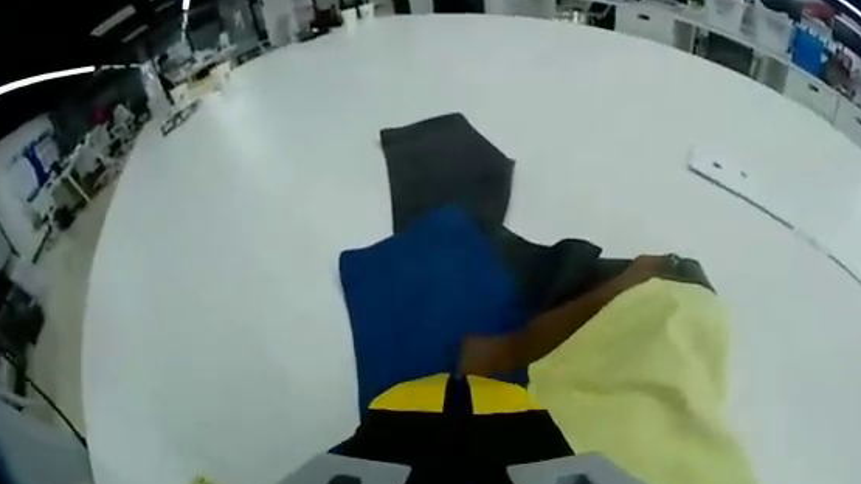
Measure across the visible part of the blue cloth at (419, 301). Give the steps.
Real span ≈ 9.3 cm
Edge pixels: (352, 333), (505, 263)
Span in pixels = sqrt((505 - 352)^2 + (333 - 263)^2) = 168 px
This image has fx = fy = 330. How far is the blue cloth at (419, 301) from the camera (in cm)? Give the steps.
Depth = focal length * real span / span in pixels = 330 * 9.3 / 168 = 18.3 cm
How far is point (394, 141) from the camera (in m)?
0.313
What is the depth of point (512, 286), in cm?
17.3
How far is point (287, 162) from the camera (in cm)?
31.8
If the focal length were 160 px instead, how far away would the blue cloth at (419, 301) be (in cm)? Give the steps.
Depth = focal length * real span / span in pixels = 160 * 9.3 / 168 = 8.9 cm
